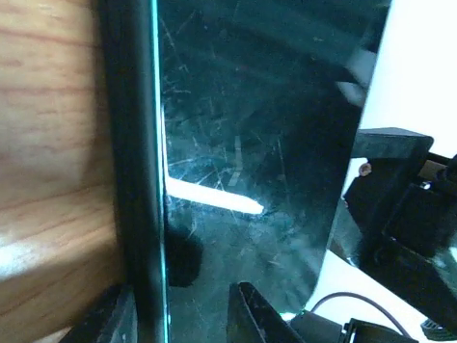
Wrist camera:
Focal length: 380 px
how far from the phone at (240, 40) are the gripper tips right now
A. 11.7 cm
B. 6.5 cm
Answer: B
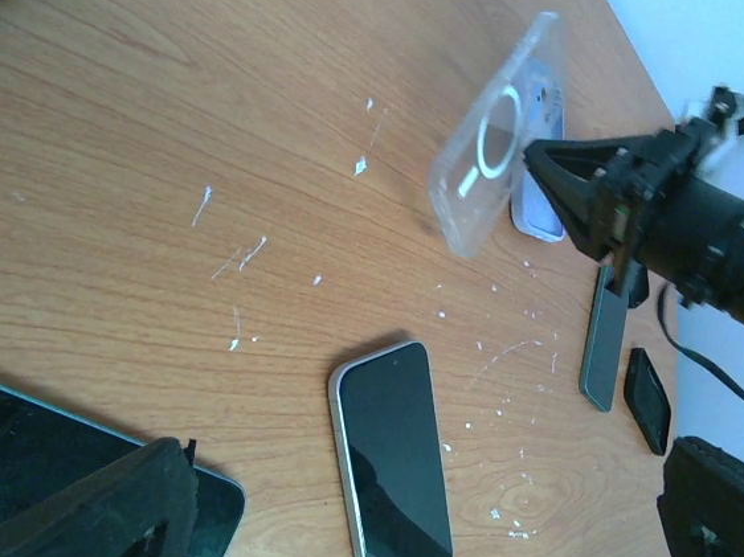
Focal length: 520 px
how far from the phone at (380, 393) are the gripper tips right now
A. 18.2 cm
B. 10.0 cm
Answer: A
